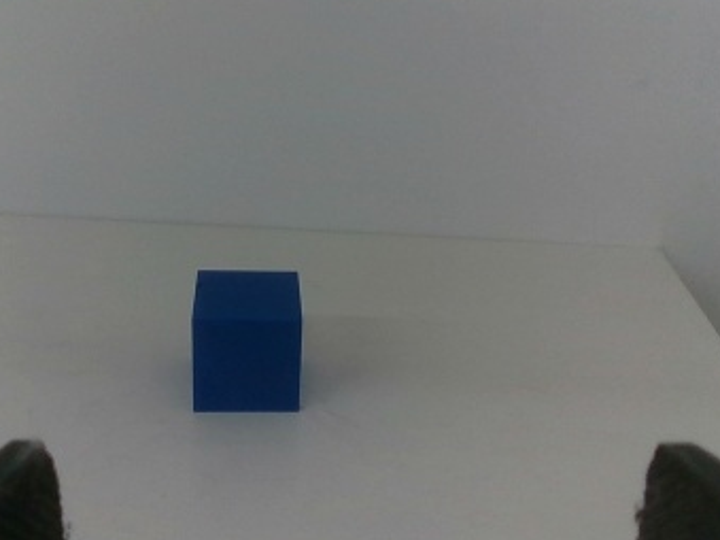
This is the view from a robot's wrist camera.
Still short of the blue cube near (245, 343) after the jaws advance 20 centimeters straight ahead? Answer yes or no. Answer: Yes
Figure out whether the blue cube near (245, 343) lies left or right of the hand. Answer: Left, that's it.
